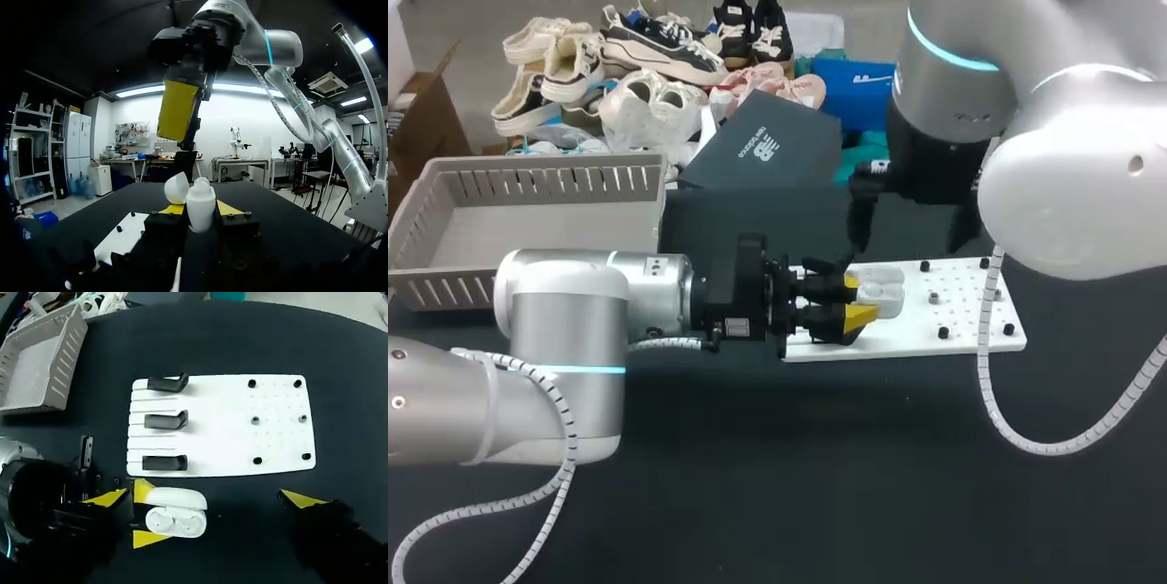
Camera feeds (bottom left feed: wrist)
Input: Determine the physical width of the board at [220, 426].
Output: Approximately 15.9 centimeters.
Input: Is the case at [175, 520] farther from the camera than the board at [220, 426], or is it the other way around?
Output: The board sits farther back.
